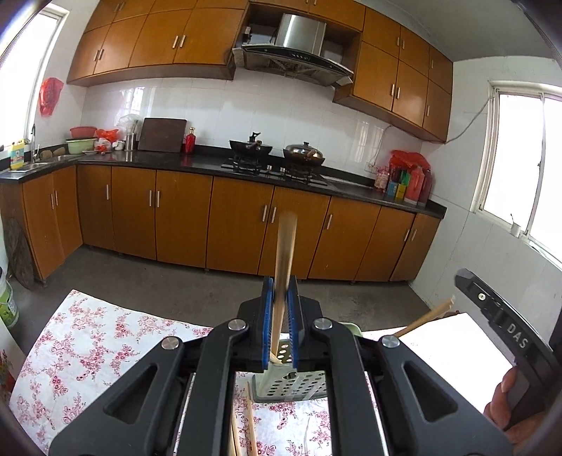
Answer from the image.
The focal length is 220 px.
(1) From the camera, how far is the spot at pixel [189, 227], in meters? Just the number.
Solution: 1.300
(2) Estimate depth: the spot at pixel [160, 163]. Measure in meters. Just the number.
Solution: 1.152
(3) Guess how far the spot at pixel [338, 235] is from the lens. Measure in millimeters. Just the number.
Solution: 1463
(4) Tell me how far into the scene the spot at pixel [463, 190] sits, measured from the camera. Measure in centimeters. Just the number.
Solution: 131.6
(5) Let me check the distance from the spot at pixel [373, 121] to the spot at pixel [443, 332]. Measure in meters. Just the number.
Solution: 1.848
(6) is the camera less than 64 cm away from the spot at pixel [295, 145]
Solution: No
